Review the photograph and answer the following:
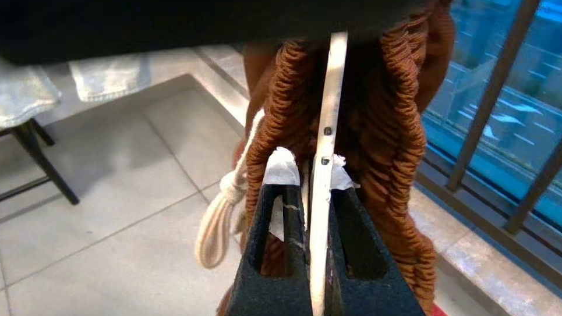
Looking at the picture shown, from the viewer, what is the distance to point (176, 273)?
1.022 m

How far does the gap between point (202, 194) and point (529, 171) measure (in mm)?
907

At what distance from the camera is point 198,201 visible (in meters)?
1.209

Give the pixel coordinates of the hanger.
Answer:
[326, 157]

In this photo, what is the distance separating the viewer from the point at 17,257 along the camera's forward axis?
1072 millimetres

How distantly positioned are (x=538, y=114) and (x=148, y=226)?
1.019 m

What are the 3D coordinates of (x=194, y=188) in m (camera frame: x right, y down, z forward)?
(-0.292, 0.104, 1.248)

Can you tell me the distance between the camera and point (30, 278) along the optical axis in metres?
1.020

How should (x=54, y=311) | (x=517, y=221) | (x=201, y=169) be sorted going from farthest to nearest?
(x=201, y=169) → (x=54, y=311) → (x=517, y=221)

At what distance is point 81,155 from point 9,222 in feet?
1.099

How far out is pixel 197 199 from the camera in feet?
3.980

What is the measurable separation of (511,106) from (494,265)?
0.270 meters

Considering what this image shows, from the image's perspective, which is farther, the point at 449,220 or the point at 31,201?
the point at 31,201

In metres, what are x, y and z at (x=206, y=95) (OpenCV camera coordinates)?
(-0.327, -0.273, 1.642)

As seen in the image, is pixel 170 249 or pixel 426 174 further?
pixel 170 249

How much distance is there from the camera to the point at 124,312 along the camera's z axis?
3.087ft

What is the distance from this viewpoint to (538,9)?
53.3cm

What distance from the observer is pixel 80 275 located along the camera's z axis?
102.2 cm
